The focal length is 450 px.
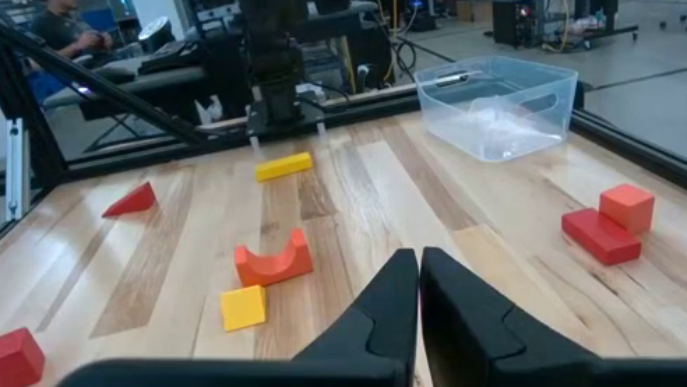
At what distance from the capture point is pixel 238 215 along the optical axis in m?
0.526

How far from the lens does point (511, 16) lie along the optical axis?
4.785 meters

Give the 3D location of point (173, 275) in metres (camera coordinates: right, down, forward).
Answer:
(-0.158, 0.077, 0.433)

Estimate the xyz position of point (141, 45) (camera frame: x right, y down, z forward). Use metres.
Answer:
(-0.740, -0.545, 1.708)

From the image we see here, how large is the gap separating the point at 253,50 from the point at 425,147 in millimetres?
290

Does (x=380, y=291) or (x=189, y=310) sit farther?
(x=189, y=310)

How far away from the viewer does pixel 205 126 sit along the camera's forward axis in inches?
32.99

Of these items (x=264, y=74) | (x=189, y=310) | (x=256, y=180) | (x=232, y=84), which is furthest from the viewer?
(x=232, y=84)

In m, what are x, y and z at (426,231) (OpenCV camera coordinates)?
(0.079, 0.036, 0.423)

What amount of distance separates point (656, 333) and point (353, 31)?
39.54 inches

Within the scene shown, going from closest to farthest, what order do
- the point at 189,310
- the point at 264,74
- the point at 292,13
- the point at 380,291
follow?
1. the point at 380,291
2. the point at 189,310
3. the point at 292,13
4. the point at 264,74

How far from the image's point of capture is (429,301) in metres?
0.087

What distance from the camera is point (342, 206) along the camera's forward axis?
1.643ft

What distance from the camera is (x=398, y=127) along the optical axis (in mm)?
702

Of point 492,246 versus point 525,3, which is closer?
point 492,246

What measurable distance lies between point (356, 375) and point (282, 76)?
0.701 metres

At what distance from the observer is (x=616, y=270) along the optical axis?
32.7 cm

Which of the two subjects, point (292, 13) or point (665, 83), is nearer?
point (292, 13)

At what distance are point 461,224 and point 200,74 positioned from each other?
87.3cm

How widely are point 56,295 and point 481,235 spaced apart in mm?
398

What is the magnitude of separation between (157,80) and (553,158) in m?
0.919

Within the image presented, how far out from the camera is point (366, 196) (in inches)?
20.17

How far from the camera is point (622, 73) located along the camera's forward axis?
3.874 meters
